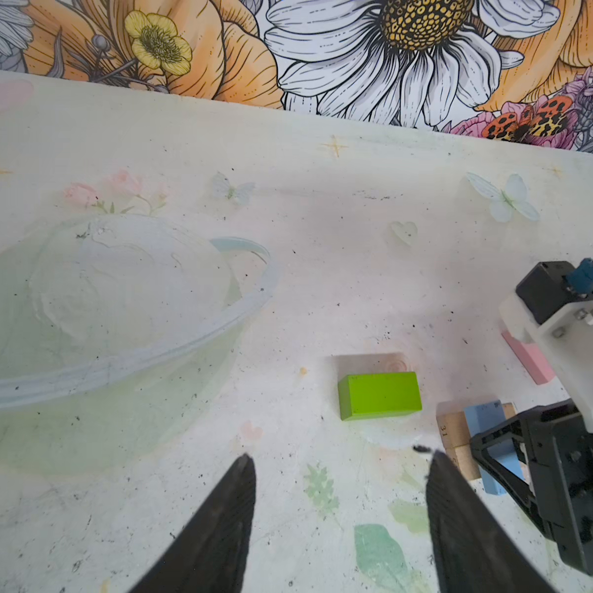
Operator: Quick check: fingertips to the green brick, along the approach axis, how far (cm)?
Robot: 13.4 cm.
Operator: For alignment with the green brick, would you move the gripper left or right?
Robot: Right.
